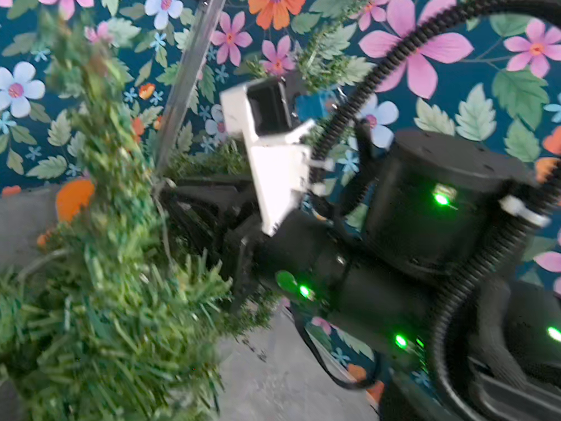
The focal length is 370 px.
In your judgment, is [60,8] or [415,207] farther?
[60,8]

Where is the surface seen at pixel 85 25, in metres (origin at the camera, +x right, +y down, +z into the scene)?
(-0.308, -0.274, 0.524)

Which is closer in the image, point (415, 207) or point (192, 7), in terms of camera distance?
point (415, 207)

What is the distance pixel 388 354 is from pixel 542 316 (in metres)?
0.078

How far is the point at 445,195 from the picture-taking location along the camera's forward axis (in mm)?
194

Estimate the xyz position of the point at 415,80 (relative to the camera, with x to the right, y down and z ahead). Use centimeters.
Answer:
(18.9, -17.8, 58.1)

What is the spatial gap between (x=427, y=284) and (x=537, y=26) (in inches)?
17.05

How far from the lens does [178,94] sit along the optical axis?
777mm

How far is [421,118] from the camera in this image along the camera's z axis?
0.591 m

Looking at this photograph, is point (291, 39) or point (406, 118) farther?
point (291, 39)

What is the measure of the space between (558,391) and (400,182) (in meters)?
0.114

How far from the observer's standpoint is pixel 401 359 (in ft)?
0.757

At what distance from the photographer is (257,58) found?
697mm

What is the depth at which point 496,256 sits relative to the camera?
201 millimetres

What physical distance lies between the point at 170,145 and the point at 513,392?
769 mm

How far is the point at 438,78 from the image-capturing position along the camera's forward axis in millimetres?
566

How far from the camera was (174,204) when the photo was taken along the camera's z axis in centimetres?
29.6

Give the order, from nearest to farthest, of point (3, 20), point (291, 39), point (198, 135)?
point (3, 20) < point (291, 39) < point (198, 135)

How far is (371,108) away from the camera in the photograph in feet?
2.041

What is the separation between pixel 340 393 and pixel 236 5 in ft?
2.193

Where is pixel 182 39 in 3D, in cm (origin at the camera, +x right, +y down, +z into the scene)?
(-19.8, -32.0, 70.0)

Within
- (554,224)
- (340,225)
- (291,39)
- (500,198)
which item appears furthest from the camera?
(291,39)

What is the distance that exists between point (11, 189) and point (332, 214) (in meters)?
0.621
